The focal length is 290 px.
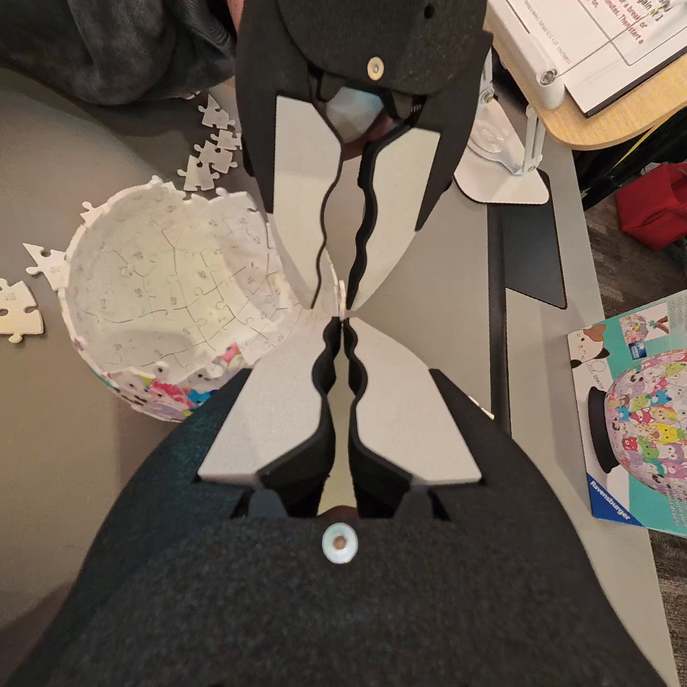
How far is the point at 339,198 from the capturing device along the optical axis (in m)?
0.309

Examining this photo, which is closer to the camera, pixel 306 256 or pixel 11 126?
pixel 306 256

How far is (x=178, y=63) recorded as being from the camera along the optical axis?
0.739 feet

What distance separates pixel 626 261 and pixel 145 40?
7.995 ft

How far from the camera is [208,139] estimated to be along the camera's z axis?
28.3 cm

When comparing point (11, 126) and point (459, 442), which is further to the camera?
point (11, 126)

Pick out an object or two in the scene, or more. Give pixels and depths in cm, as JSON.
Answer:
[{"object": "puzzle box", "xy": [639, 420], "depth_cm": 25.4}]

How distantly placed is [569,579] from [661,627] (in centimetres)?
37.2

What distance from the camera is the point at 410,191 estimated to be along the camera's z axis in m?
0.132

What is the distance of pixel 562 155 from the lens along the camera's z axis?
49.3 cm

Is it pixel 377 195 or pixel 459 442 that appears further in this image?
pixel 377 195

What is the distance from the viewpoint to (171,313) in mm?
188

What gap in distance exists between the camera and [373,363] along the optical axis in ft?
0.319

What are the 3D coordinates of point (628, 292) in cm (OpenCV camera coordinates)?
(162.2, -28.8, 163.9)

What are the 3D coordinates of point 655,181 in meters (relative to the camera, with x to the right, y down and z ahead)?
(1.908, -0.992, 1.762)

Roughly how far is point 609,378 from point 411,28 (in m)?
0.337

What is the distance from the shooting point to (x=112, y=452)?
0.179 meters

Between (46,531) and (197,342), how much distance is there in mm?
129
